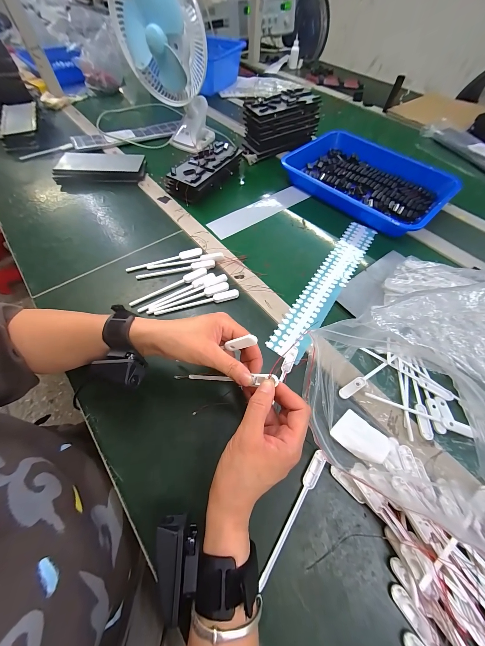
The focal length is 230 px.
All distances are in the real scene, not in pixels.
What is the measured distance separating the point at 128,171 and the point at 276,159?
40.6 cm

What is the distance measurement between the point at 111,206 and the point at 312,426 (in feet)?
2.013

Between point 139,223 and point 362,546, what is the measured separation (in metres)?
0.639

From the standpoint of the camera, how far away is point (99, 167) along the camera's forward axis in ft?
1.797

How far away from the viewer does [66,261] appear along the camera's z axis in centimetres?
43.6

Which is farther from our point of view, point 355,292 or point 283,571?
point 355,292

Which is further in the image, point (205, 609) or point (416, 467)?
point (416, 467)

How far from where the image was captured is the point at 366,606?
224mm

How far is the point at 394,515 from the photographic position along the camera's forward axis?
24.9 centimetres

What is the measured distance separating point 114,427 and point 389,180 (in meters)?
0.783

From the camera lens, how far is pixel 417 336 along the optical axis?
370 mm

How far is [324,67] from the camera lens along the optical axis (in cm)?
102.9

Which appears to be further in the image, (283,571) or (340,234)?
(340,234)

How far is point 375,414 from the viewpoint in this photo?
31.3cm

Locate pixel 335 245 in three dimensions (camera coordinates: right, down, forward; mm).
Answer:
(198, -166, 485)

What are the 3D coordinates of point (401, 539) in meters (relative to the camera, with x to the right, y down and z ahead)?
(0.165, 0.225, 0.238)

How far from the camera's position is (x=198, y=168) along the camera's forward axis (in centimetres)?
51.9

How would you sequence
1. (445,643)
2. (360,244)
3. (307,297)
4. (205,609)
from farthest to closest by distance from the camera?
1. (360,244)
2. (307,297)
3. (445,643)
4. (205,609)

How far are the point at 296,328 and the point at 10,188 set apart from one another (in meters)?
0.752

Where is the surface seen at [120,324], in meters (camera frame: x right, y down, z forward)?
(-0.142, 0.001, 0.265)

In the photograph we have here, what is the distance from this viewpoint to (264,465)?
203 millimetres

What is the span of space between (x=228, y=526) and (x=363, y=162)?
2.649ft

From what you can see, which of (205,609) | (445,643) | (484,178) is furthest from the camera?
(484,178)
